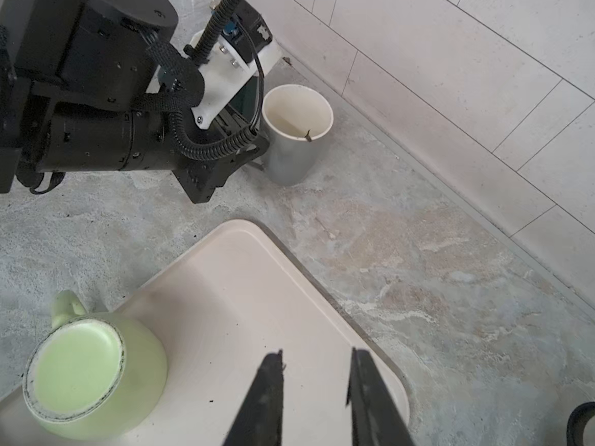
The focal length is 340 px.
my fingertips and the black mug at pixel (576, 431), less than 30 centimeters apart? Return a boolean.

False

Where is the green mug at pixel (92, 375) left-right relative to the gripper fingers, and how far, in centimeters? Round it.

14 centimeters to the left

can u tell if the tray at pixel (268, 296) is left or right of gripper

Left

How far does the hand have to reach forward to get level with the tray at pixel (268, 296), in centimeters? Round it.

Around 22 centimeters

in gripper frame, up/down to the green mug at pixel (92, 375), in centimeters? Round it.

12 centimeters down

